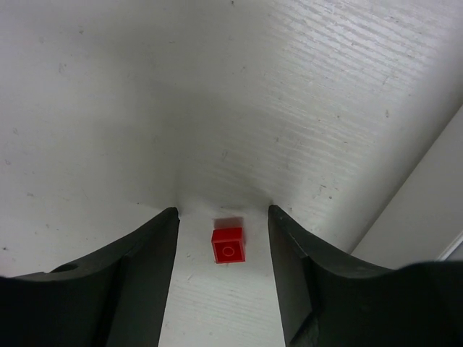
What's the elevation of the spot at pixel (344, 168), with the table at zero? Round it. Approx. 0cm.
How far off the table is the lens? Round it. Approx. 13cm.
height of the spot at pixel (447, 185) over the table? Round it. Approx. 2cm.
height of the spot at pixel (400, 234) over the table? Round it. Approx. 2cm.
